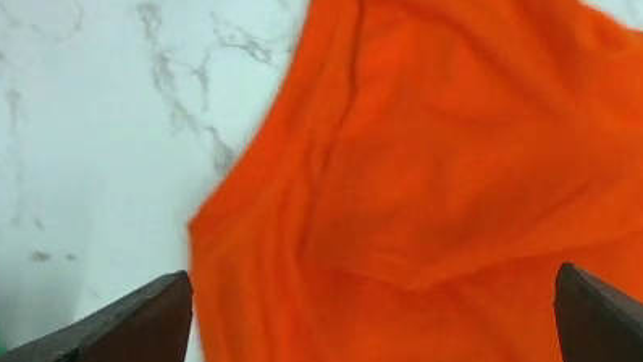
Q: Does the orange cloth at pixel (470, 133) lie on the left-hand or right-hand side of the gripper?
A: Right.
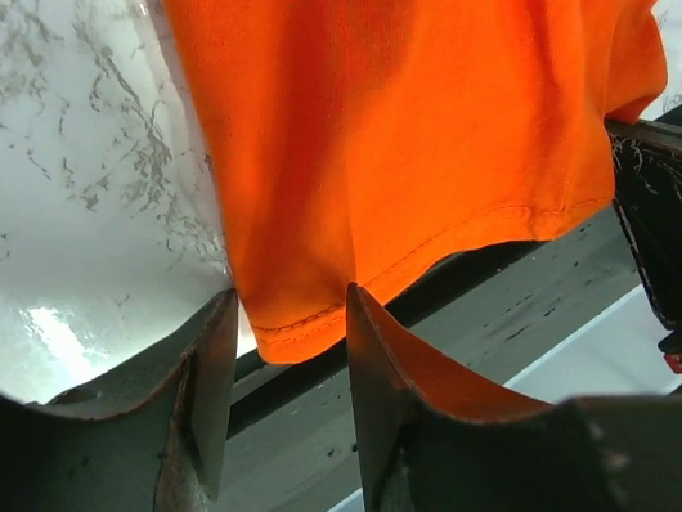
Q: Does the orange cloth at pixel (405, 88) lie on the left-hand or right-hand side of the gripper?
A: Right.
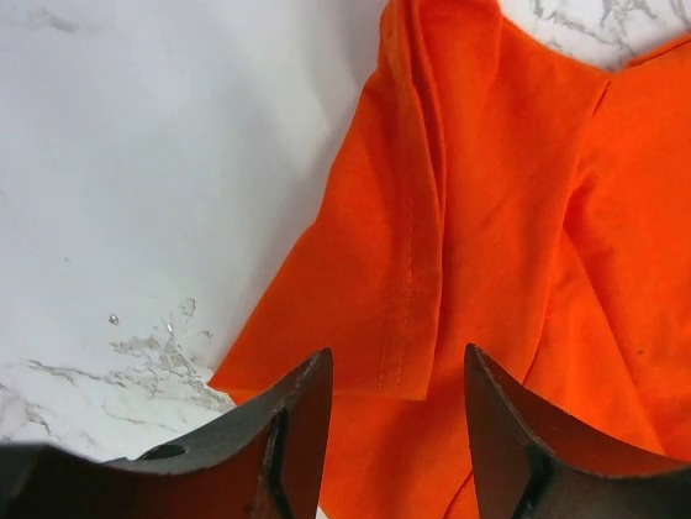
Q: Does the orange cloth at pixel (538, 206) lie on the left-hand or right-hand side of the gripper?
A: Right.
